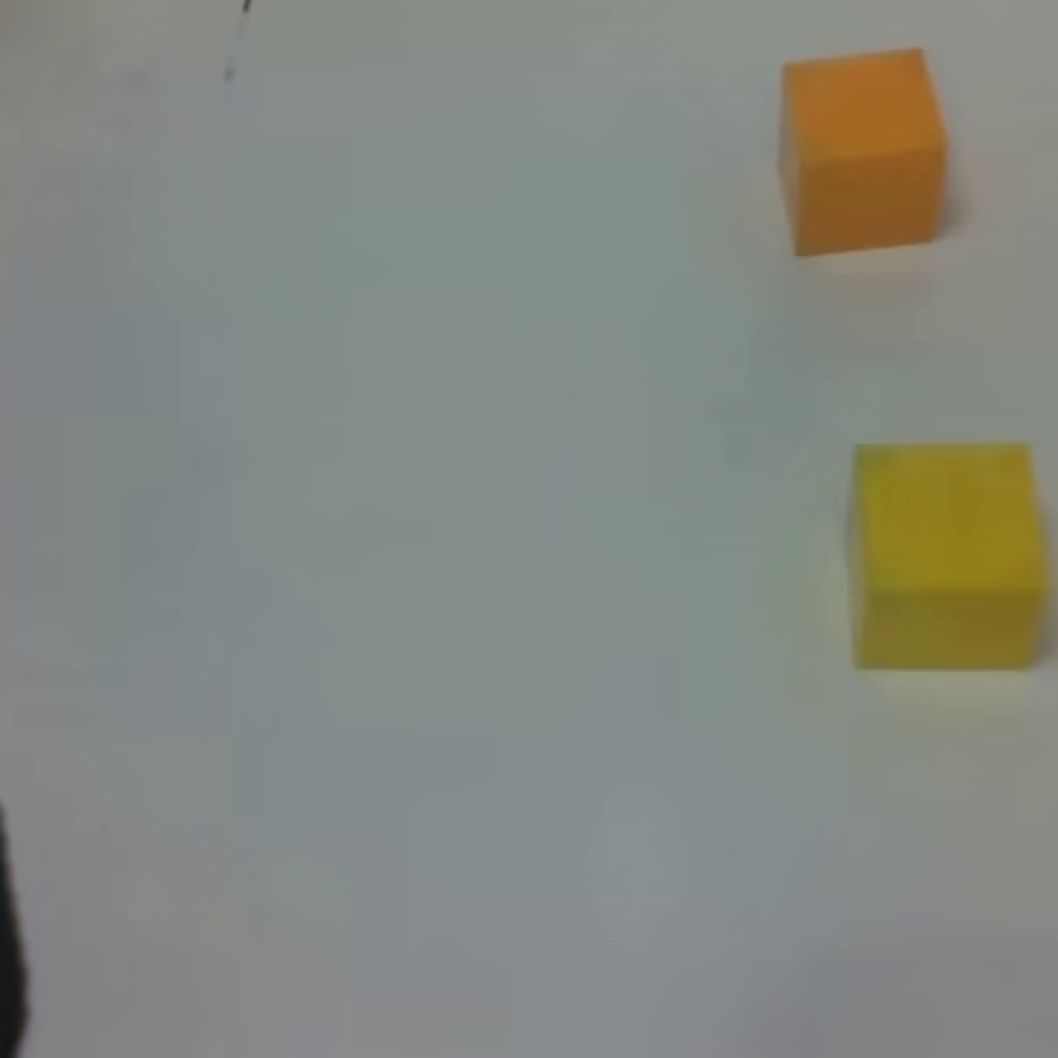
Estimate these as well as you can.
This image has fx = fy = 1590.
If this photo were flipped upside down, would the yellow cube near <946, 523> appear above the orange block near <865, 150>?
Yes.
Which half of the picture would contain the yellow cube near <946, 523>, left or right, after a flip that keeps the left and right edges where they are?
Right.
